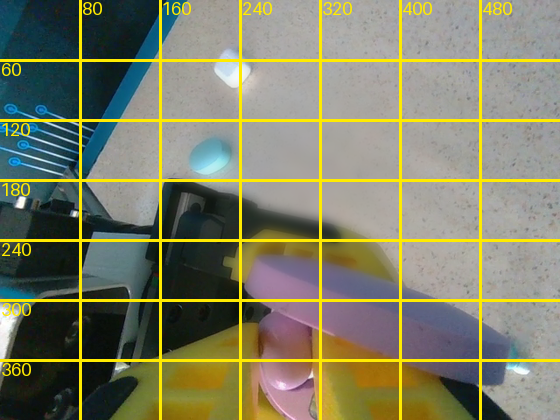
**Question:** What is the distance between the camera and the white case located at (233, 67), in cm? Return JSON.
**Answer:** {"result_cm": 47}

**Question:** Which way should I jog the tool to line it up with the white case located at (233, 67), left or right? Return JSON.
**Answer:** {"result": "left"}

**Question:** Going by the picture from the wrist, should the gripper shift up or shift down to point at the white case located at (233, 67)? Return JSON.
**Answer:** {"result": "up"}

